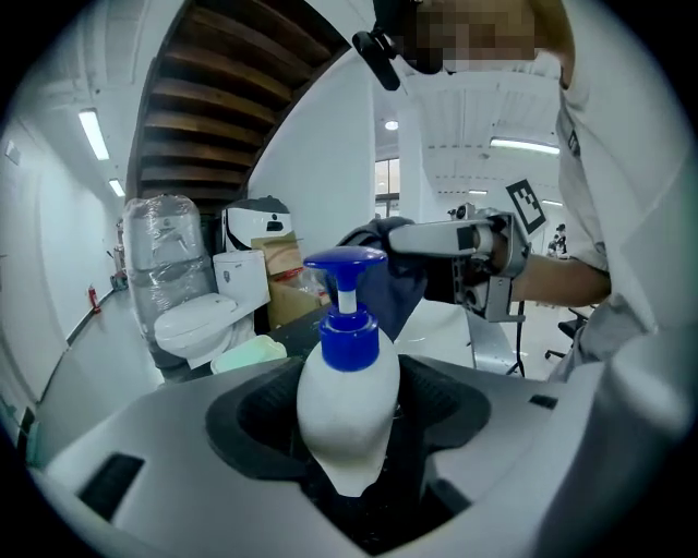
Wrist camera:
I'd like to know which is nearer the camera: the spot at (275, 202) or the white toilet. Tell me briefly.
The white toilet, it seems.
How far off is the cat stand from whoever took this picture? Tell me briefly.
The camera can't see the cat stand from here.
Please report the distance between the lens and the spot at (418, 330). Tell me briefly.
Roughly 37.9 centimeters from the viewpoint.
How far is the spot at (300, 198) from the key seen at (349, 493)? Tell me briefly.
I can't see the key here.
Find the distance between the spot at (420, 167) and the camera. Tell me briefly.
153.9 centimeters, roughly.
